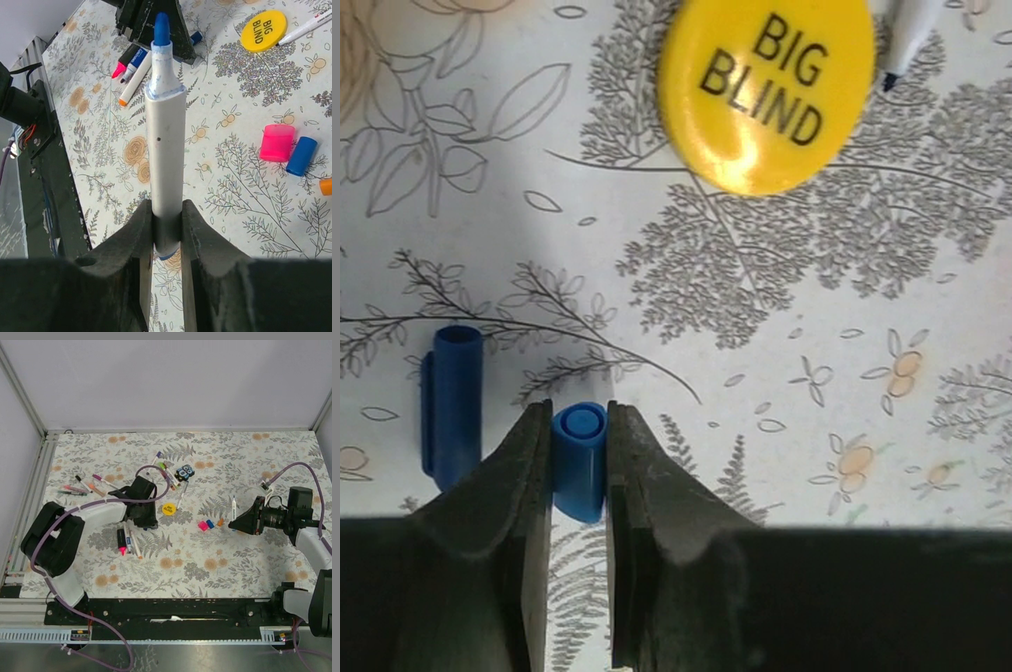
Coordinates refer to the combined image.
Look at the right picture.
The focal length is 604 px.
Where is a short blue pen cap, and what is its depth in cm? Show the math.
Position in the image: (578, 453)
Edge pixels: (576, 519), (580, 403)
Span in pixels = √((580 − 576)² + (519 − 403)²) = 116 px
True span ≈ 2.6 cm
Distance from the camera = focal length × true span ÷ span in pixels = 604 × 2.6 ÷ 116 = 13.5 cm
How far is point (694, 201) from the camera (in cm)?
14.1
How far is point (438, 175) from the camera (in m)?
0.122
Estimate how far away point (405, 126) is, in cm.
11.6
